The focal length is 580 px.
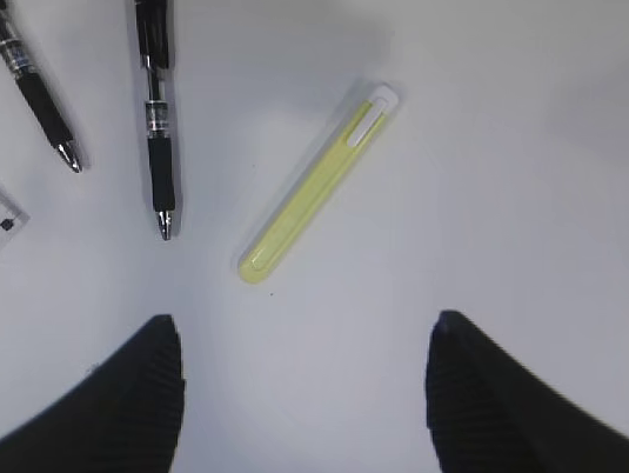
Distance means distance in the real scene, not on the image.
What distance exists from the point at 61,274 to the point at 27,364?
0.053 metres

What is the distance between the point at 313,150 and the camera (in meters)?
0.312

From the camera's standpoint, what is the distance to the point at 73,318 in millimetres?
317

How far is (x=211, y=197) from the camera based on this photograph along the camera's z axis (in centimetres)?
31.3

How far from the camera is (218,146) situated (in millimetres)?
309

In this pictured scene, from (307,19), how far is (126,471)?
264 mm

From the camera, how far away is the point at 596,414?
342 mm

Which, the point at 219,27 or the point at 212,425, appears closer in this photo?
the point at 219,27

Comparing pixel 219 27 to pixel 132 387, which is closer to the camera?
pixel 132 387

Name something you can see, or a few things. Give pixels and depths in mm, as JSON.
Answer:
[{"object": "yellow-green knife", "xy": [318, 184], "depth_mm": 307}]

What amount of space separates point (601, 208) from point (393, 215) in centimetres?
11.6

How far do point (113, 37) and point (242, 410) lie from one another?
0.214 m

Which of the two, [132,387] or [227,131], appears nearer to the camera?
[132,387]

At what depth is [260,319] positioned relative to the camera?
32.3 centimetres

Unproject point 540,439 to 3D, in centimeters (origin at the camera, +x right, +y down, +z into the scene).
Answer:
(2.9, 2.6, 7.6)

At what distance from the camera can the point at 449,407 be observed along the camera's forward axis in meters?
0.106

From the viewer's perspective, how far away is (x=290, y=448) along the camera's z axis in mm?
335

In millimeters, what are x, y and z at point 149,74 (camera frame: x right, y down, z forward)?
(-85, -83, 293)
